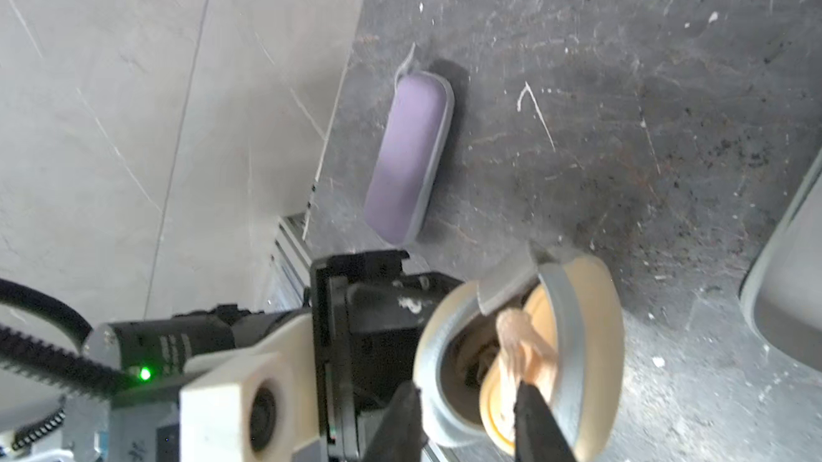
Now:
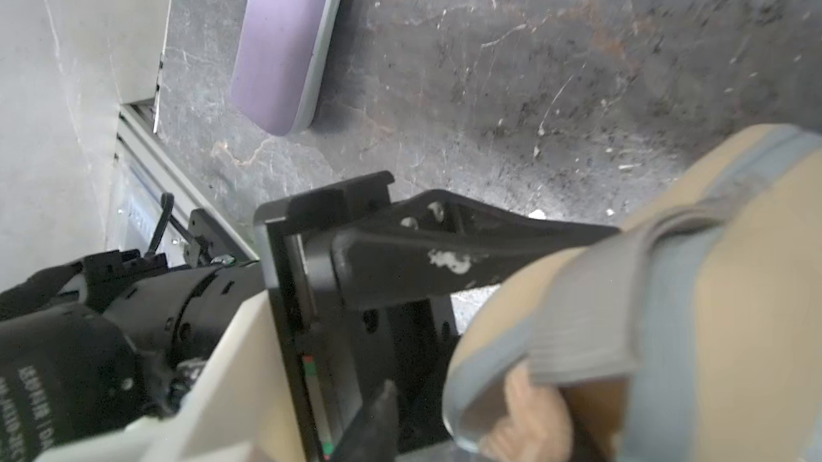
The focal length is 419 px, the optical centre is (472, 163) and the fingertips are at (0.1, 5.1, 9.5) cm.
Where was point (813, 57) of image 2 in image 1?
[796, 192]
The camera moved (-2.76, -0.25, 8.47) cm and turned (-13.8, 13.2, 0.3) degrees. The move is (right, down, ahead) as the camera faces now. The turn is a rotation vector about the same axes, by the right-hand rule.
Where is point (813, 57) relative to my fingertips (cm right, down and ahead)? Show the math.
Match in image 1: (796, 192)
Lens distortion: small
With the camera's turn undone = (796, 192) rotated by (13.8, -13.2, -0.3) degrees = (666, 91)
Shift in x = 666 - 813 = -147 px
Pixels from centre = 666 - 472 = 194 px
Depth = (focal length * move right - pixels from centre * move ahead) / shift = (419 * (-2.76) - 194 * 8.47) / (-147) = (-1156.44 - 1643.18) / (-147) = -2799.62 / (-147) = 19.0 cm
Right of the camera ≈ 15.5 cm
Down from the camera ≈ -4.5 cm
From the fingertips = (right, down, depth) - fingertips = (15.5, -4.5, 19.0) - (0.1, 5.1, 9.5) = (15.4, -9.6, 9.5) cm
Between the fingers? no
